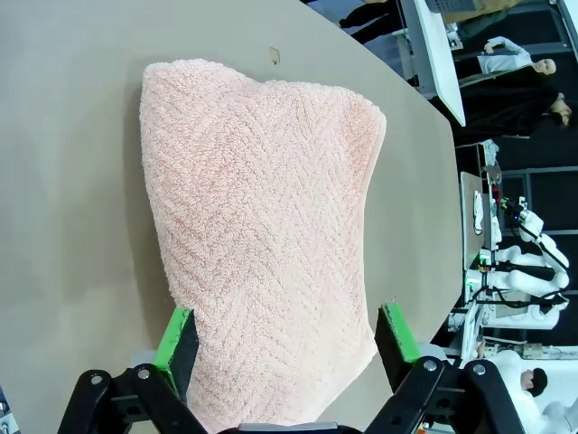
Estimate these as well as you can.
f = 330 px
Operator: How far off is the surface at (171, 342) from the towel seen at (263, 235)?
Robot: 10.2 centimetres
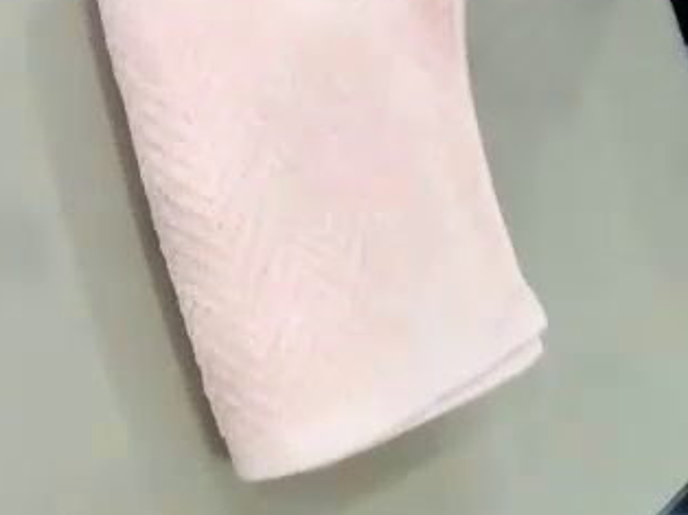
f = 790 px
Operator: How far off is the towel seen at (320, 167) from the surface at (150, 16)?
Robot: 10.2 centimetres
